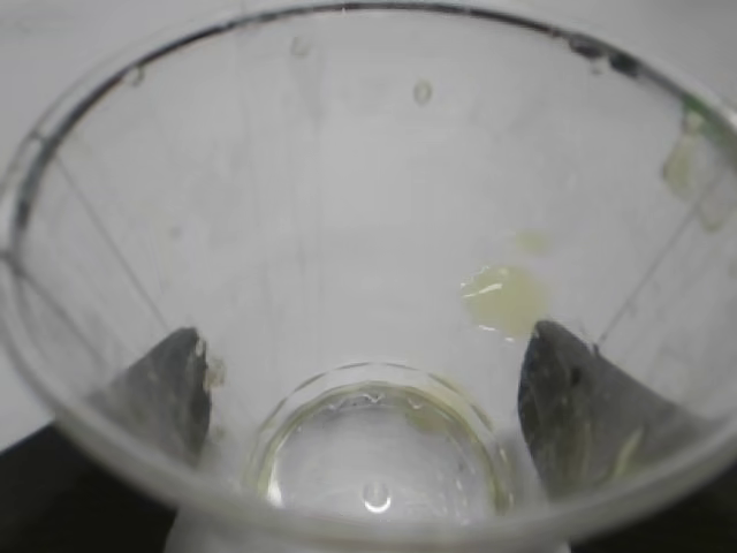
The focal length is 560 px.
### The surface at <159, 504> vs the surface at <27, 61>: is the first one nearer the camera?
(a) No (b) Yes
(b) Yes

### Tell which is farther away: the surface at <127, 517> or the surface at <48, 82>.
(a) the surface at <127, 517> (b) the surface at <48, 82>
(b) the surface at <48, 82>

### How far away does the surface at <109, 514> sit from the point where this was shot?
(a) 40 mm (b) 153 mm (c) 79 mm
(c) 79 mm

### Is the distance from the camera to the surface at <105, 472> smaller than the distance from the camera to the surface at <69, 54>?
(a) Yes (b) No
(a) Yes

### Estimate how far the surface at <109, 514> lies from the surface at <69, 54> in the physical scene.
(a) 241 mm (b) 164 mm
(a) 241 mm

